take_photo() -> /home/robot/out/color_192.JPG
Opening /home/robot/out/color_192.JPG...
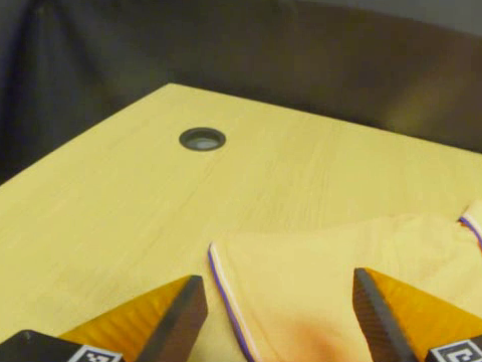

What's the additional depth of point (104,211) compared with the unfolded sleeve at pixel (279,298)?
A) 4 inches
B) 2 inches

B)

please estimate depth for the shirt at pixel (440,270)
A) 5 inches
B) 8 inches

B)

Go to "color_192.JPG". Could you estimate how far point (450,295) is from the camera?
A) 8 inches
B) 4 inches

A)

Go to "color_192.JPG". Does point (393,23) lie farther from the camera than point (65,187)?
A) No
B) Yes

B)

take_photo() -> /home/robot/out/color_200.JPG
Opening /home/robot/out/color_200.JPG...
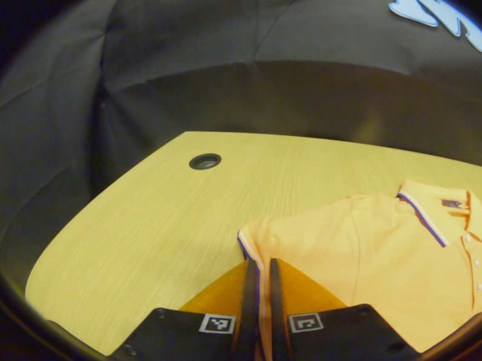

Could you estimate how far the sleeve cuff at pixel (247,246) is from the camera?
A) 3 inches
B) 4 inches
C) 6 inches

C)

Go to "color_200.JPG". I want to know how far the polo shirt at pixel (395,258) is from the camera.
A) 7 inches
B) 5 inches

B)

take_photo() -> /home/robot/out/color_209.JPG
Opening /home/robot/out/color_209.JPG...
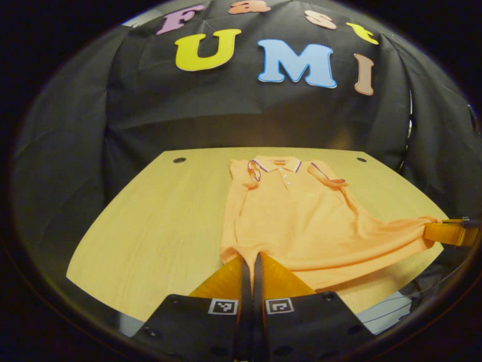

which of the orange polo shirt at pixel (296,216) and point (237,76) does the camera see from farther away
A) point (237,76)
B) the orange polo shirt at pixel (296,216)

A)

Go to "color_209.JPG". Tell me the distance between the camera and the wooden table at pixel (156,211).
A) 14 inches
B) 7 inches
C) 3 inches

A)

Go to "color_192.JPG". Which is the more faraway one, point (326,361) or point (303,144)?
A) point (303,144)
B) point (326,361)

A)

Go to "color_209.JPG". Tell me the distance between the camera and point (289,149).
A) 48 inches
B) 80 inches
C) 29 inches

C)

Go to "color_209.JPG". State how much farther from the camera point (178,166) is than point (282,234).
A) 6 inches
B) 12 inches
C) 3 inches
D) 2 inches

B)

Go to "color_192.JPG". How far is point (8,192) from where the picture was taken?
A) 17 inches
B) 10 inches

B)

